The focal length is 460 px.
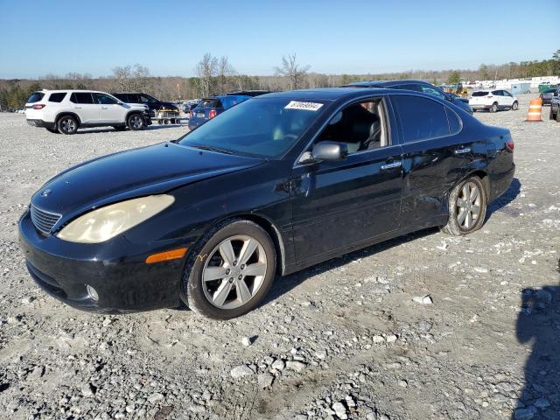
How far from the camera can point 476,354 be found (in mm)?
2830

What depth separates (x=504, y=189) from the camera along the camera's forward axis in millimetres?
5488

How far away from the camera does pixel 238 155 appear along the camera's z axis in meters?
3.64

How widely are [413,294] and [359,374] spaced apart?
123cm

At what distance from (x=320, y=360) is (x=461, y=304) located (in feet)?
4.46

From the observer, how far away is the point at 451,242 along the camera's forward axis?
15.9ft

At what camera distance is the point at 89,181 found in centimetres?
335

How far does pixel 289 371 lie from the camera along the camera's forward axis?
2705mm

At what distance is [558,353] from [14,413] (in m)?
3.13

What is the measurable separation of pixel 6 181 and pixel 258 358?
25.1 ft

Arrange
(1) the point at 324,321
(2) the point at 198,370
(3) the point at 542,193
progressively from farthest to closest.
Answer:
(3) the point at 542,193
(1) the point at 324,321
(2) the point at 198,370

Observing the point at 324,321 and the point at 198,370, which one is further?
the point at 324,321

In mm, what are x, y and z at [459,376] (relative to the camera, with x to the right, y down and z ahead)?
(1034, 959, 2619)

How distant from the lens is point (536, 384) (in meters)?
2.53

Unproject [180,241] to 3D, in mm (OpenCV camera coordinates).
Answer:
(-632, 198, 2896)

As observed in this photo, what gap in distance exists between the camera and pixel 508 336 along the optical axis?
9.95 feet

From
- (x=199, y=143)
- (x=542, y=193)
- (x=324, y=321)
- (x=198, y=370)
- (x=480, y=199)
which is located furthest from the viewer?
(x=542, y=193)

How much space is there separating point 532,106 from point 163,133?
1577cm

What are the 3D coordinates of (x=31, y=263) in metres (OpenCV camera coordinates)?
(-1.74, 0.38, 3.20)

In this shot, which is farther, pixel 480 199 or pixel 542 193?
pixel 542 193

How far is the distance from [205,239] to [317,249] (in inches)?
39.8

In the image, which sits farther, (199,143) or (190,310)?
(199,143)

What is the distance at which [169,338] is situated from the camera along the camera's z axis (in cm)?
306
